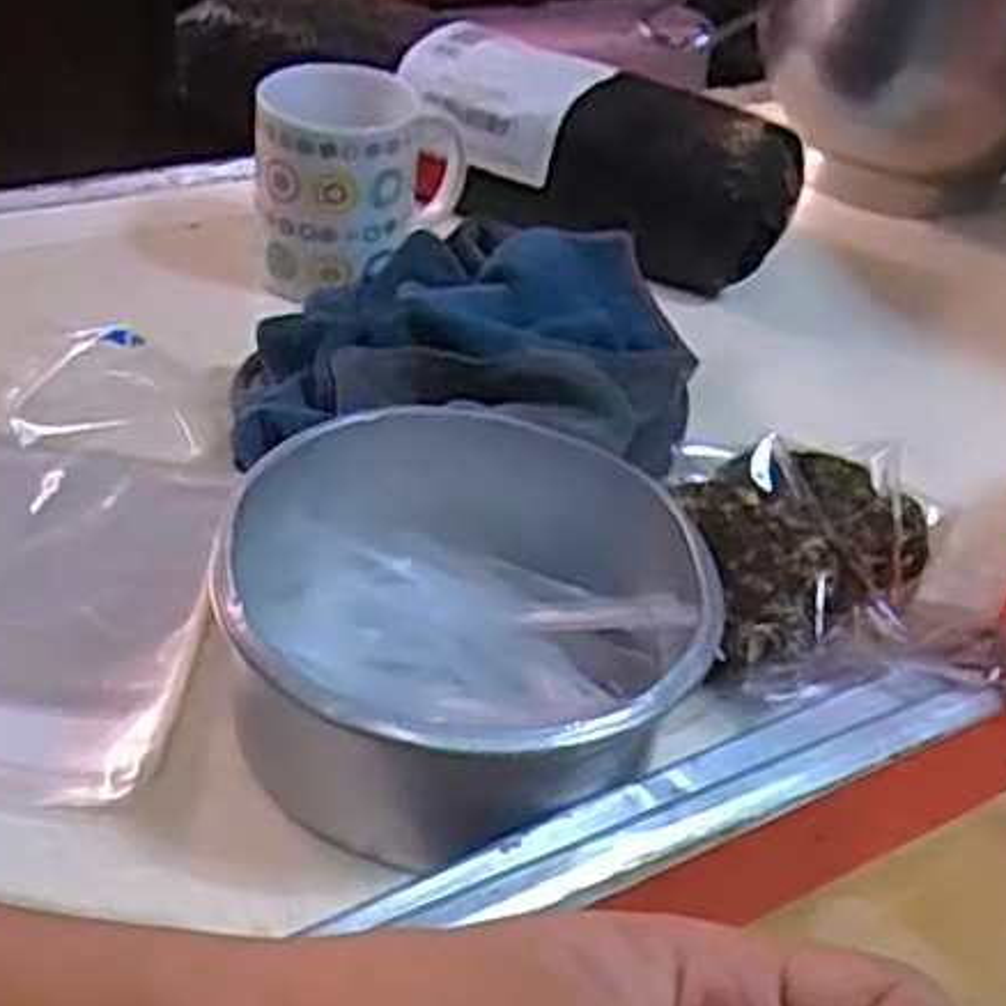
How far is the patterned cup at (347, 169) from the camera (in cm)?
67.1
